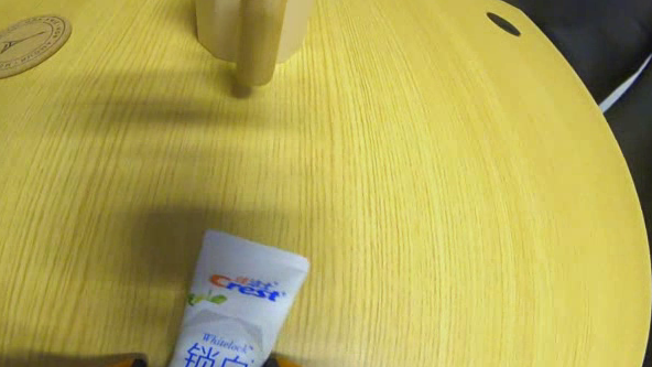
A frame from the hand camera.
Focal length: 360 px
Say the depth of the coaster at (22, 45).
Maybe 18.4 cm.
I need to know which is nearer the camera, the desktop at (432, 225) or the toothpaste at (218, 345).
Closer: the toothpaste
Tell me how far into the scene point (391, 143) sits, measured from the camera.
Somewhere near 21.7 cm.
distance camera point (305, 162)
About 19.1 cm.
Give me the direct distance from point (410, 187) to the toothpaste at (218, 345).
Roughly 14.0 cm.
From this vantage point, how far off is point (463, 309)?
Maybe 17.6 cm.
